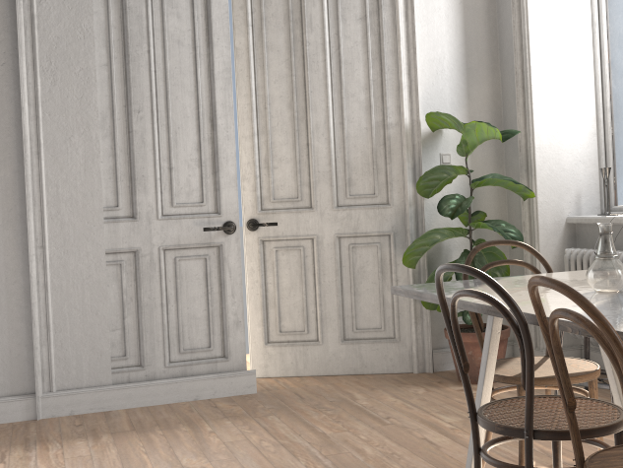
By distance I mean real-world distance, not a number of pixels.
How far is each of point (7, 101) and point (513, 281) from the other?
2.99 meters

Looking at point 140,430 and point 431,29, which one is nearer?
point 140,430

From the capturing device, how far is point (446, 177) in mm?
5327

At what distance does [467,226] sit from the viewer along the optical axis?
18.0 ft

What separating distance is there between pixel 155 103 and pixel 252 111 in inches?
29.2

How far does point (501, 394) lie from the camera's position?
15.9ft

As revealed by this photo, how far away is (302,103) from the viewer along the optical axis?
18.3 feet

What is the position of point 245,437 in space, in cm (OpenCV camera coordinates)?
(-32, 98, 423)

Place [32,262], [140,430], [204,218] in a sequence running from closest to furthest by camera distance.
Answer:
[140,430]
[32,262]
[204,218]

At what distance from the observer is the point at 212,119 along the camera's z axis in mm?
5160

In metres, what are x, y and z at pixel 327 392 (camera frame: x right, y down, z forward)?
(0.09, 0.92, 5.12)

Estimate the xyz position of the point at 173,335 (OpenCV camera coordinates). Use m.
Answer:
(-0.80, 0.59, 5.12)

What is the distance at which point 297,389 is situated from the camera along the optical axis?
5.25m

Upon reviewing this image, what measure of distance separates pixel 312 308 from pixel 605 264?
303 centimetres

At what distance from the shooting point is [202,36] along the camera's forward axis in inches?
202

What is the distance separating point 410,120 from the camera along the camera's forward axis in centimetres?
550

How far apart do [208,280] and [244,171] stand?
2.70 ft

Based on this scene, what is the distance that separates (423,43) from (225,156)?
1478mm

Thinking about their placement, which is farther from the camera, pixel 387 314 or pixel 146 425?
pixel 387 314

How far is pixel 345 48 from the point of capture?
553cm

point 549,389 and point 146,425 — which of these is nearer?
point 549,389

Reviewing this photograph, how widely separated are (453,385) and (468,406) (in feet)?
8.23

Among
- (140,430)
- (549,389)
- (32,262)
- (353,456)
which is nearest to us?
(549,389)
